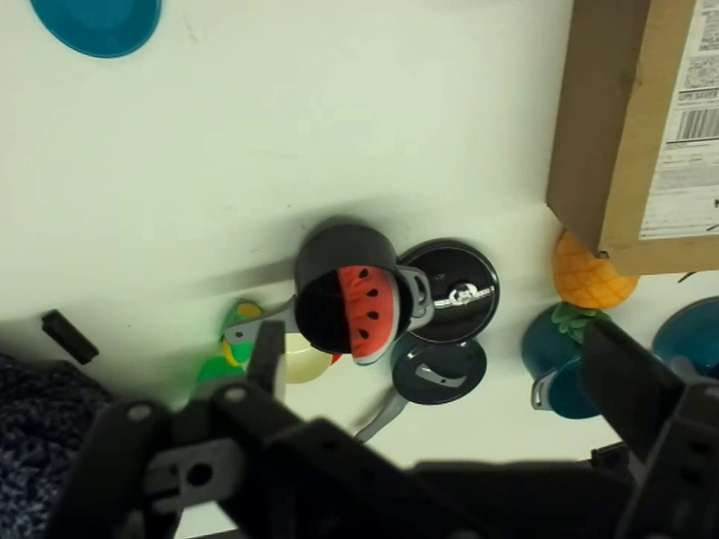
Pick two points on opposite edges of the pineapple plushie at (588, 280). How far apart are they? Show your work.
Physical span ≈ 7.8 cm
Opposite edges: (553, 257), (621, 302)
Span in pixels = √((621 - 553)² + (302 - 257)²) = 82 px
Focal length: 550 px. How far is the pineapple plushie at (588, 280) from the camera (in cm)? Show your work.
Depth = focal length · physical span / span in pixels = 550 · 7.8 / 82 = 52.3 cm
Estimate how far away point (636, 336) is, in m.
0.701
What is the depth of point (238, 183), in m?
0.521
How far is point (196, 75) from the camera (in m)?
0.465
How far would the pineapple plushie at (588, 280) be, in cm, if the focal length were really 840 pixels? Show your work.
Depth = focal length · physical span / span in pixels = 840 · 7.8 / 82 = 79.9 cm
